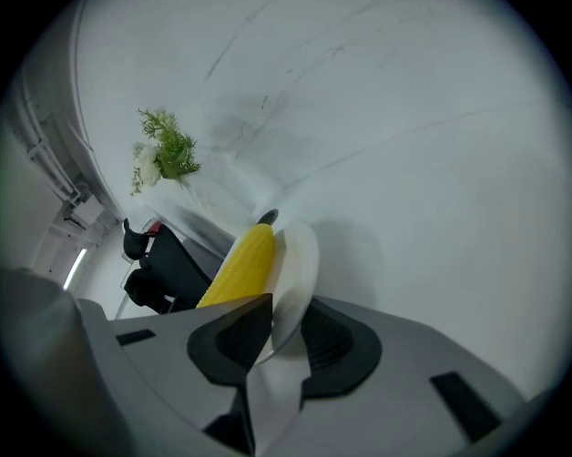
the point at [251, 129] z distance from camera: 24.8 centimeters
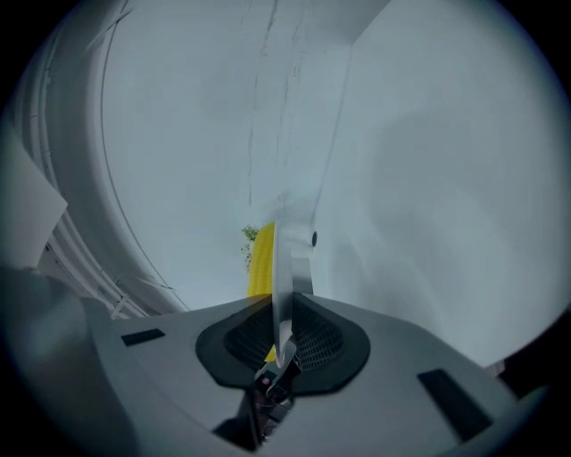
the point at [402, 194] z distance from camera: 15.3 centimeters
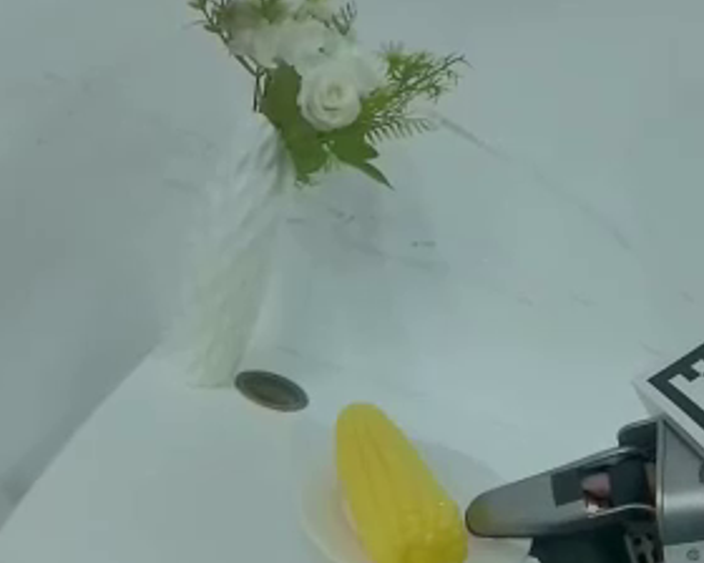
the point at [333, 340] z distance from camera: 45.6 centimeters
